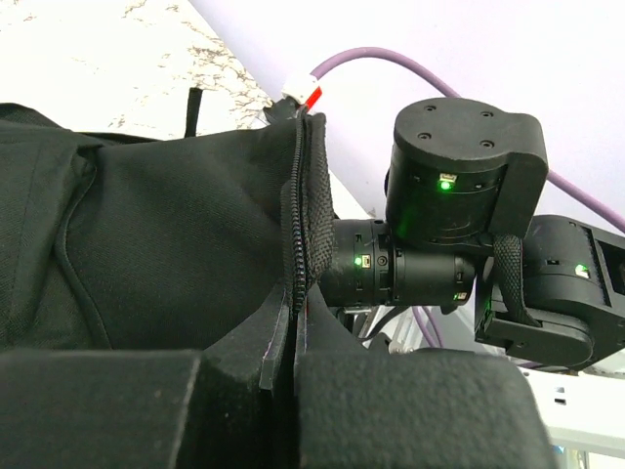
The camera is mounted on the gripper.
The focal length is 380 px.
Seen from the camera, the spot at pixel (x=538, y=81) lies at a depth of 45.2 centimeters.
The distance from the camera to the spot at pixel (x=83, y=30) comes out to 41.0 centimeters.
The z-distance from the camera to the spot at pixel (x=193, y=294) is 21.2 centimeters.
